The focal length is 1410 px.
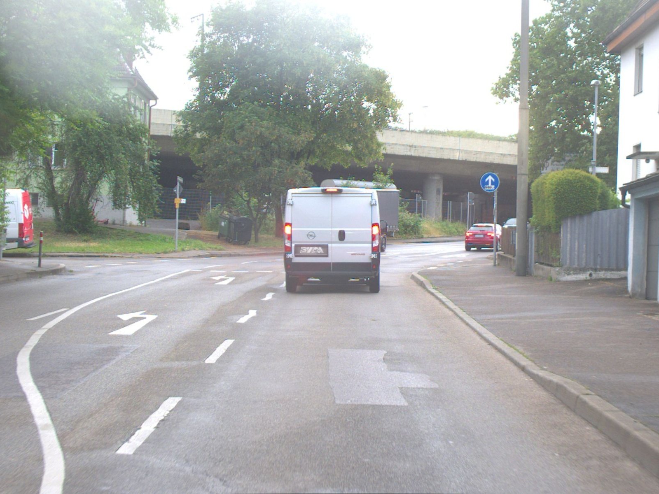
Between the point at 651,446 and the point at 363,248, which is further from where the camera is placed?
the point at 363,248

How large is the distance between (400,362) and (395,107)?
63.1 metres

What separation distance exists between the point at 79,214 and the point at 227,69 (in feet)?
45.4

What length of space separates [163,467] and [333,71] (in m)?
67.2

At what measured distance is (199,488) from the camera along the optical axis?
8.03m

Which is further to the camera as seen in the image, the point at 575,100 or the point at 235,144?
the point at 235,144

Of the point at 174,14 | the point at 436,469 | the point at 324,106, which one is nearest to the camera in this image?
the point at 436,469

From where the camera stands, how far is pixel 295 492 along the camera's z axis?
25.9 ft

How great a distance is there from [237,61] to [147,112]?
549 cm

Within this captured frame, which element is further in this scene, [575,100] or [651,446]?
[575,100]

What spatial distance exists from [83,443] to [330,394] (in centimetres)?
334

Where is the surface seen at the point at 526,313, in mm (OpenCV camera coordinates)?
(3237, 1094, 23219)

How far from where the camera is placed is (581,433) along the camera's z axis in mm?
10186

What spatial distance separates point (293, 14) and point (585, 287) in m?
47.1

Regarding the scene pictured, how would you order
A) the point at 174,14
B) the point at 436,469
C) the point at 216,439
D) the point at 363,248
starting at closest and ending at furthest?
the point at 436,469, the point at 216,439, the point at 363,248, the point at 174,14

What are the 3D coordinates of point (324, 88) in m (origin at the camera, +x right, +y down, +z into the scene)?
(-0.26, -8.36, 74.88)

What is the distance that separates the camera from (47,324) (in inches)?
784

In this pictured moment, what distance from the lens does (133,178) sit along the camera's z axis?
208ft

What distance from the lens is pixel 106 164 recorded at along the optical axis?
62.6 m

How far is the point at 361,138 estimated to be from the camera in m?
77.3

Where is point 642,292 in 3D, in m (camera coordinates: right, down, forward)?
(6.36, 0.92, 28.64)

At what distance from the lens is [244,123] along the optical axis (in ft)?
240

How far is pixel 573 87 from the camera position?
61355 millimetres
